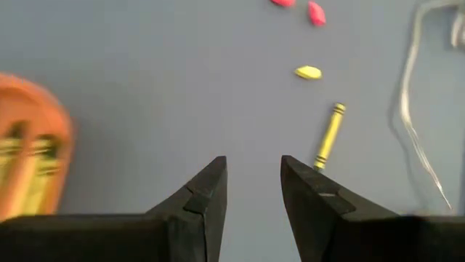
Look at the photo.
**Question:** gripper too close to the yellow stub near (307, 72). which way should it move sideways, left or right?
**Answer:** left

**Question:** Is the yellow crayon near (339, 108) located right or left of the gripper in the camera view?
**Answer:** right

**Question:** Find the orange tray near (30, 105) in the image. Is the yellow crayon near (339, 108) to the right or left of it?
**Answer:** right

